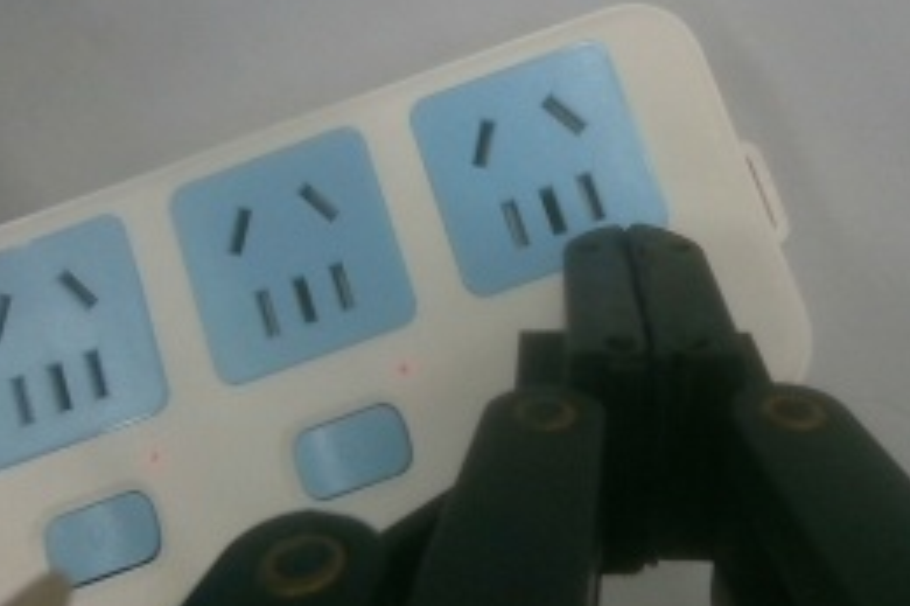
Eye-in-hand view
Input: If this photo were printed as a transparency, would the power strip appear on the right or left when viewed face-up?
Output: left
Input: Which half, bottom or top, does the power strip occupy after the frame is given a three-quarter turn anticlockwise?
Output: top
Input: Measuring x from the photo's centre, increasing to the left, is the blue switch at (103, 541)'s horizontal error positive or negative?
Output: positive
